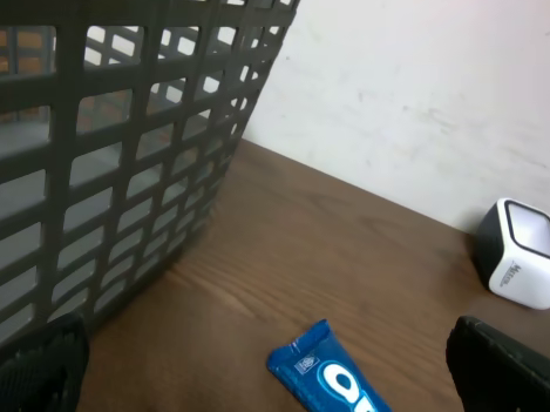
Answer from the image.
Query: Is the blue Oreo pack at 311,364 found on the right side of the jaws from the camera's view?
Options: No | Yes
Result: Yes
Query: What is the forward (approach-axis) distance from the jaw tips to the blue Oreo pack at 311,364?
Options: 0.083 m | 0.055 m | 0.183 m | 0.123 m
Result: 0.123 m
